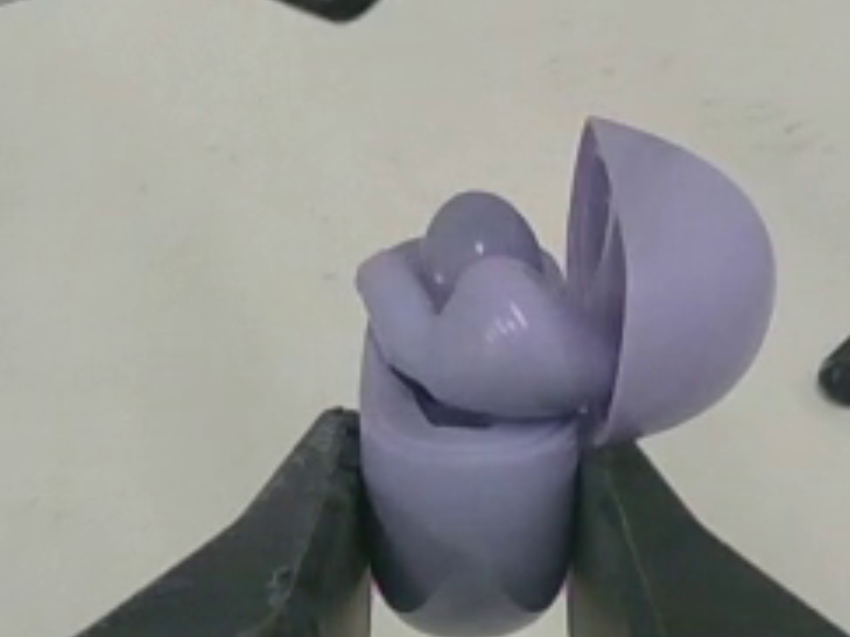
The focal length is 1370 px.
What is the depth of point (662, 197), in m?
0.128
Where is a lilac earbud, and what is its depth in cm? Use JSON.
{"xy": [508, 362], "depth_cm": 12.0}
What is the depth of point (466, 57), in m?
0.618
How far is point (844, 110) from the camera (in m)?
0.585
